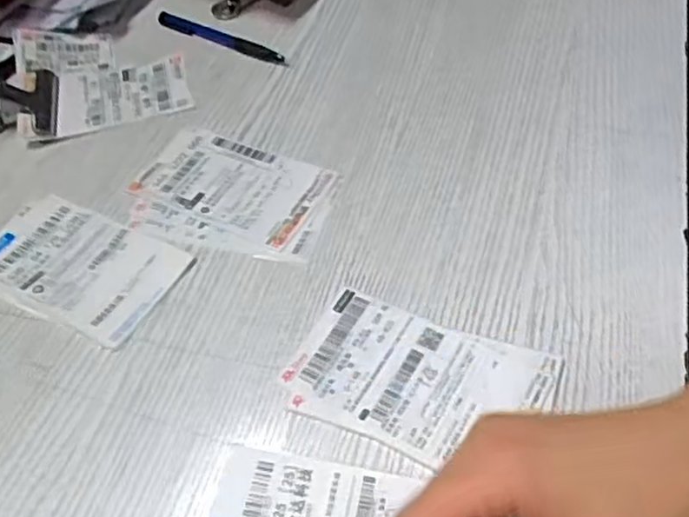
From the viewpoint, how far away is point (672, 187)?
1.476 feet

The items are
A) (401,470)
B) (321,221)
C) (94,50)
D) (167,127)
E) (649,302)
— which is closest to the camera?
(401,470)

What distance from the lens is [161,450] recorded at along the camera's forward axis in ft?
1.176

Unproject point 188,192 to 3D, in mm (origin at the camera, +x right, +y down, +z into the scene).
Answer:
(-107, -45, 475)

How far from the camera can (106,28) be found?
23.60 inches

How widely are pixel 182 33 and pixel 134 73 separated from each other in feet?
0.198

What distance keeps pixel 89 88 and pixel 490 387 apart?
1.285ft

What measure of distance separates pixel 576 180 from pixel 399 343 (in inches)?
6.86

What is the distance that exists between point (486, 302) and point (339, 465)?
126 mm

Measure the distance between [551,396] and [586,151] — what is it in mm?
195

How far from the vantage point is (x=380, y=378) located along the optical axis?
376mm

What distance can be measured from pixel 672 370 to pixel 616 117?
206 millimetres

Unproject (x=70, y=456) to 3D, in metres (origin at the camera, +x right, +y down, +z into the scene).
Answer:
(-0.142, 0.102, 0.361)

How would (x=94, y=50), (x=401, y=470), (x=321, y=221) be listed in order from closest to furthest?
(x=401, y=470)
(x=321, y=221)
(x=94, y=50)

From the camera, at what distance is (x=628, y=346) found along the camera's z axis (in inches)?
14.91

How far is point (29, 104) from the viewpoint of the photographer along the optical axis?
52.6cm

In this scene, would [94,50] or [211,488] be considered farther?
[94,50]

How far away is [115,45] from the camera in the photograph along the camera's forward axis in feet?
1.936

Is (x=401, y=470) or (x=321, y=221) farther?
(x=321, y=221)

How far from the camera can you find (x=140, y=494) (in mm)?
345

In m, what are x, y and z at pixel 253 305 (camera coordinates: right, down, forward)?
(-0.054, 0.028, 0.411)

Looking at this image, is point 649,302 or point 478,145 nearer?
point 649,302

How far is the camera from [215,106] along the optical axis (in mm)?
531
